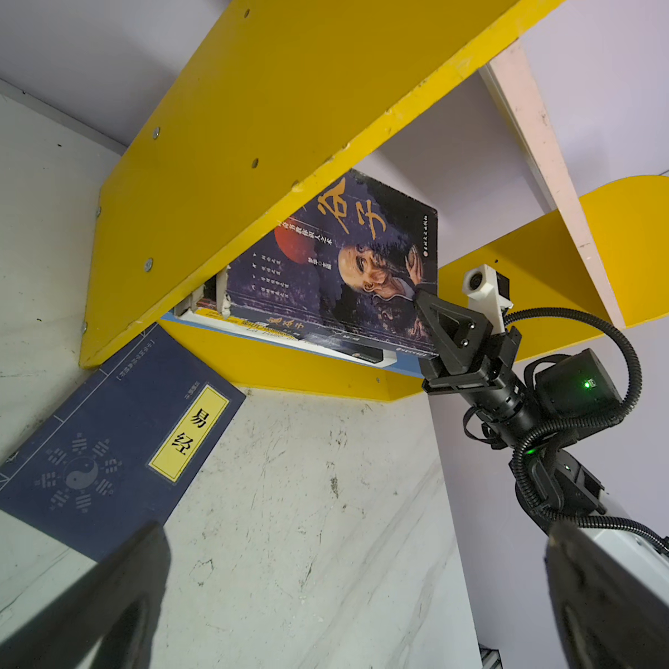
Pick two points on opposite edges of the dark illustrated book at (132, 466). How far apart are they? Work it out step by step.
Physical span ~ 13.2 cm
Opposite edges: (64, 402), (174, 506)
Span in pixels = sqrt((174 - 64)**2 + (506 - 402)**2) = 151 px
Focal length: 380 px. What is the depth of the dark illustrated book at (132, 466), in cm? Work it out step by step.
Depth = focal length * physical span / span in pixels = 380 * 13.2 / 151 = 33.2 cm
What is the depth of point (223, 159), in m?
0.244
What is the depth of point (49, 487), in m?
0.304
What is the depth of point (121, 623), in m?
0.075
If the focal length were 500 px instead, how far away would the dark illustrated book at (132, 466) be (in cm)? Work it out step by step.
Depth = focal length * physical span / span in pixels = 500 * 13.2 / 151 = 43.7 cm
